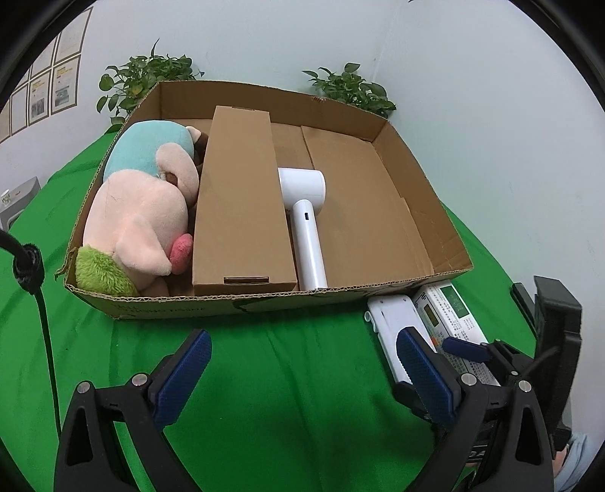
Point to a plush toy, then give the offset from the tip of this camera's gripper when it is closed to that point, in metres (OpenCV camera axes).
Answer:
(140, 212), offset (-0.113, -0.071, 0.000)

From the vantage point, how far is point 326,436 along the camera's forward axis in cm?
15.4

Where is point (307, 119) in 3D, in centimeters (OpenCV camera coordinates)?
(0.7, -27.3, 38.0)

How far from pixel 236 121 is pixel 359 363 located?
31.6cm

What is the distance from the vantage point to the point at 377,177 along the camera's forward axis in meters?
0.398

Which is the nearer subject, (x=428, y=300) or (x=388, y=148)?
(x=428, y=300)

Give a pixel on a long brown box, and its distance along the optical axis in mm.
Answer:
[242,196], 197 mm

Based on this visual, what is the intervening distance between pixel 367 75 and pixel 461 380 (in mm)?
1375

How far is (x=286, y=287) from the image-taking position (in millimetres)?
178

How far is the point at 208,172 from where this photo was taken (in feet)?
0.640

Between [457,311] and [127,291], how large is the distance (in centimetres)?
34.1

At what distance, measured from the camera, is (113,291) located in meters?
0.118

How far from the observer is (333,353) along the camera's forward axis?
0.213 metres

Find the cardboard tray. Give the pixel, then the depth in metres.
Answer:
[423, 212], 0.354 metres

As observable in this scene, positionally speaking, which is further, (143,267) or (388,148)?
(388,148)

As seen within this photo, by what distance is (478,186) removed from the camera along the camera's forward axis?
549 mm

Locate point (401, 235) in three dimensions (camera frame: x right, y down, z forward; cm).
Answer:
(15.5, -4.5, 34.4)

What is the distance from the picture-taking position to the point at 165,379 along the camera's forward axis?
0.066 m

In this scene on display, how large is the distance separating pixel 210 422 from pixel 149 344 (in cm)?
8.6

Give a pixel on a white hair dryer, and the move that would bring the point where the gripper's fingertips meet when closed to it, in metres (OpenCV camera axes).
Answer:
(306, 219), offset (0.003, -0.082, 0.117)

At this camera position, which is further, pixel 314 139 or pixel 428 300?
pixel 314 139
